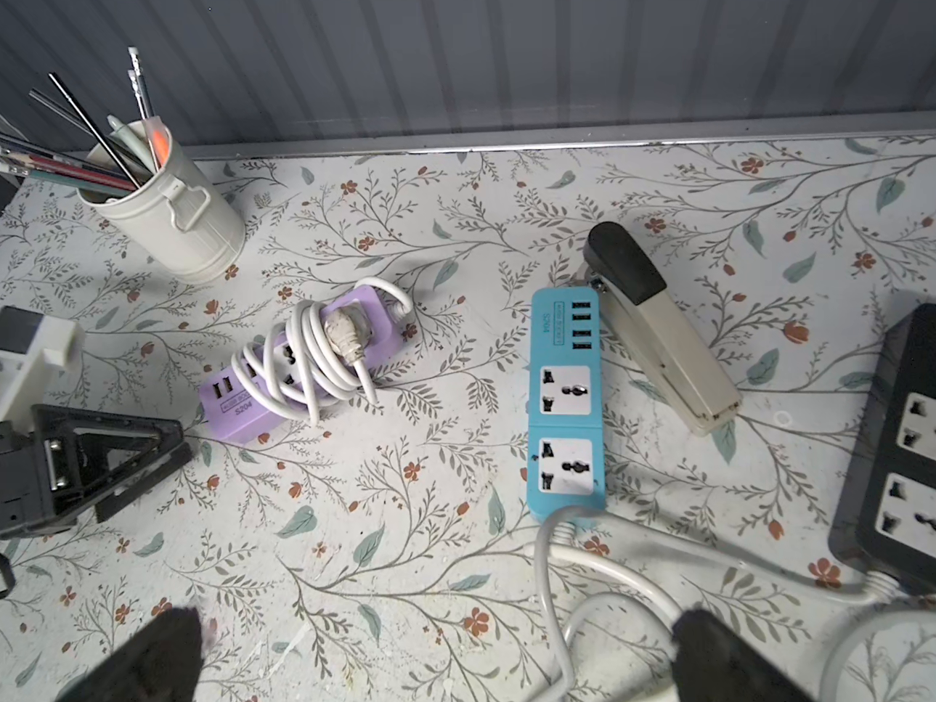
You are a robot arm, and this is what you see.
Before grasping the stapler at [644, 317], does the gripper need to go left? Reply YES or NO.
NO

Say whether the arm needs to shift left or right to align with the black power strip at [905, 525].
right

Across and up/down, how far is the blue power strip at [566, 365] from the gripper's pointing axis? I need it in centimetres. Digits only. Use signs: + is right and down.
[8.6, 6.9]

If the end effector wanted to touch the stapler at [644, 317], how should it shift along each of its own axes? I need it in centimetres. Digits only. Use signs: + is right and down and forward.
[13.4, 3.5, 24.4]

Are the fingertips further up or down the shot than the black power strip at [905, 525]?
down

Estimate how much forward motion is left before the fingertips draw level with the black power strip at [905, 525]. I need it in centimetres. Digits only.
13.8

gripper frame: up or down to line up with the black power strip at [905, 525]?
down

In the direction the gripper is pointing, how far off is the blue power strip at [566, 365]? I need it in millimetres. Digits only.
244

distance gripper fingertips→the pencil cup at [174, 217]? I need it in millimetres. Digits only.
443

